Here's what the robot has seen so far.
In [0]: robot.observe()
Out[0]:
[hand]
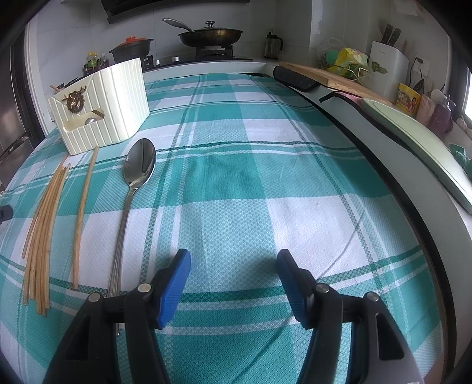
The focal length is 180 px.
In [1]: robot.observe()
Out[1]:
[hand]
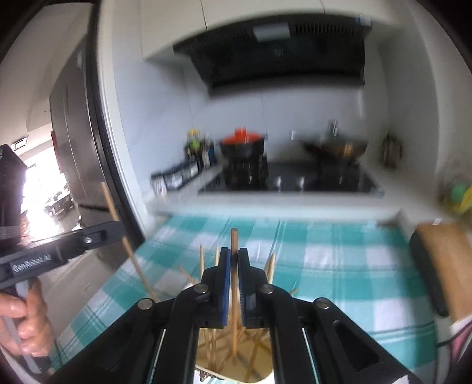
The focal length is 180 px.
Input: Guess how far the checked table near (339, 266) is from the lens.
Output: 370 millimetres
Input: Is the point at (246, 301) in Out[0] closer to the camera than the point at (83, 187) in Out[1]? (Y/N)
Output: Y
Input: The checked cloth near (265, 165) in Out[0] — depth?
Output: 189 millimetres
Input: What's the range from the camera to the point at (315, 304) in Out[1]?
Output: 68 millimetres
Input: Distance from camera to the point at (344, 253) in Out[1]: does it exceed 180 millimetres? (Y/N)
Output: Y
